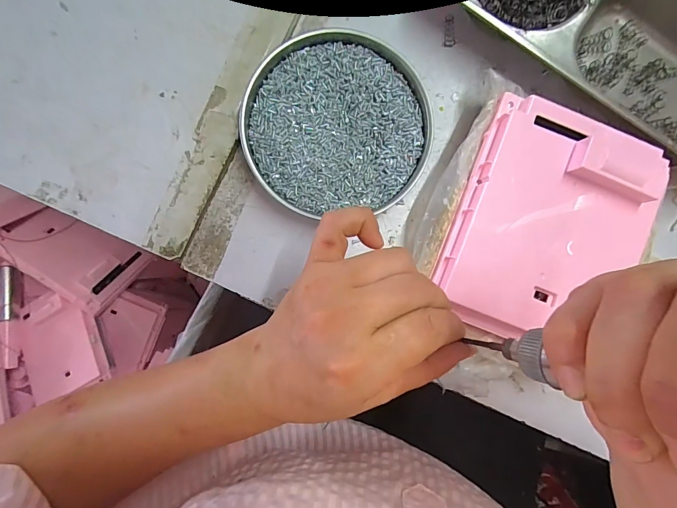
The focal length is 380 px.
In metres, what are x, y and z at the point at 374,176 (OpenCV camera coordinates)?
(0.027, -0.059, 0.286)

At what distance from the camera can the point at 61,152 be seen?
0.896ft

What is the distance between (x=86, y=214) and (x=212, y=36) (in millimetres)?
161

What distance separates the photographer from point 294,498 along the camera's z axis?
209 mm

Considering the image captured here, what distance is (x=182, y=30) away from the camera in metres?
0.279

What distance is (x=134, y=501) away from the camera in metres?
0.288

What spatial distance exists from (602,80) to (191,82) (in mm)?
327

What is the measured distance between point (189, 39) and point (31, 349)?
1.695 ft

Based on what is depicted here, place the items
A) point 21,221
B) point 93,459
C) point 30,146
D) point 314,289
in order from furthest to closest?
point 21,221 → point 30,146 → point 93,459 → point 314,289

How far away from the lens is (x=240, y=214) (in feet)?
0.954

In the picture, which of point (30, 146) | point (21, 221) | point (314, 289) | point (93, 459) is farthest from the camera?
point (21, 221)

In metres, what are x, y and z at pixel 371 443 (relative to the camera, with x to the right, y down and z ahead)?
(0.025, 0.146, 0.290)

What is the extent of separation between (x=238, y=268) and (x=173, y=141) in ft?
0.346

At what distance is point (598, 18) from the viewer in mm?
309

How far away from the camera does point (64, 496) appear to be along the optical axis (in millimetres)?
220

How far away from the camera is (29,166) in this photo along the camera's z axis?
0.271m

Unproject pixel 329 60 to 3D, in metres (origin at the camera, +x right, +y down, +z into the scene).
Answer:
(-0.007, -0.143, 0.279)

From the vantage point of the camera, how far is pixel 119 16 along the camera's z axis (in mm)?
277

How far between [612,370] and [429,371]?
0.101m

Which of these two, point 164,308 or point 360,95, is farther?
point 164,308

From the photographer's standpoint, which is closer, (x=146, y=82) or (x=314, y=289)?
(x=314, y=289)

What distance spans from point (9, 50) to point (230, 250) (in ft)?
0.691
